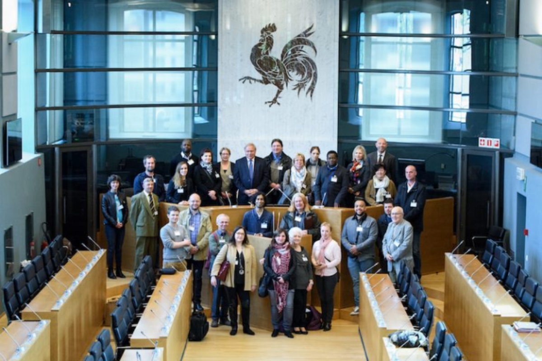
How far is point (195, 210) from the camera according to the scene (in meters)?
13.8

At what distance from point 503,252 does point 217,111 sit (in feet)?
19.3

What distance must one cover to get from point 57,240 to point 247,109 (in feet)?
15.4

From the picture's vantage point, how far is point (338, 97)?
17.7 metres

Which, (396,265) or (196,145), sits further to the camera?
(196,145)

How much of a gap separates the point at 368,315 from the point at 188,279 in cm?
229

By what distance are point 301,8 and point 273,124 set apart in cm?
199

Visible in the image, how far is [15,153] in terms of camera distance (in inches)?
570

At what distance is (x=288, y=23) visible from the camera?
17.6 meters

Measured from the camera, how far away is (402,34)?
17.4m

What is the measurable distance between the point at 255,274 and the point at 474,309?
286cm

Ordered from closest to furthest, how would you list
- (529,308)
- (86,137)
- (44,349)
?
(44,349) → (529,308) → (86,137)

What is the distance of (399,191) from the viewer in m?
14.5

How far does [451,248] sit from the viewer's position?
16250 millimetres

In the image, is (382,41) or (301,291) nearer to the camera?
(301,291)

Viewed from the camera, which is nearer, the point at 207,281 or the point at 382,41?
the point at 207,281

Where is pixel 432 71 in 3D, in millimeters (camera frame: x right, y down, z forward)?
(2631, -1785, 17250)

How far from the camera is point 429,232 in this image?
15734 mm

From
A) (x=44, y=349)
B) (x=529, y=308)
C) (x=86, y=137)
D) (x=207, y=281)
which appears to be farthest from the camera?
(x=86, y=137)

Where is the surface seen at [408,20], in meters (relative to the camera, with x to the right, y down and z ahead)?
(2.26, -2.63, 17.34)

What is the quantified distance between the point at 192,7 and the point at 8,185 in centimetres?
506

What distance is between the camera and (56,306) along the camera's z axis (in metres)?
11.1

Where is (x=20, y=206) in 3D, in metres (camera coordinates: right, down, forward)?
(-3.43, 0.36, 14.48)
